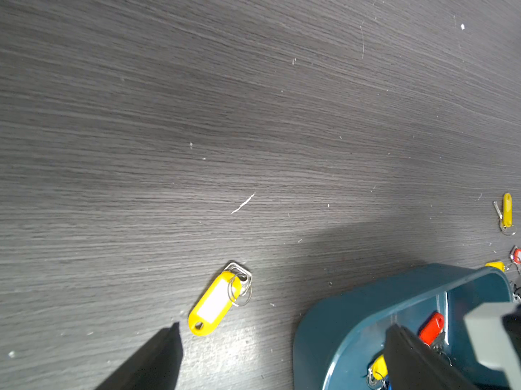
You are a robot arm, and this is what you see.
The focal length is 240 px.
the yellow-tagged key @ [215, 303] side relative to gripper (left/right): left
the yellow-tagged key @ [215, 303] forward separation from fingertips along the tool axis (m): 0.070
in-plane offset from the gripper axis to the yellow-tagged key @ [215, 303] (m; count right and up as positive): (-0.047, -0.055)
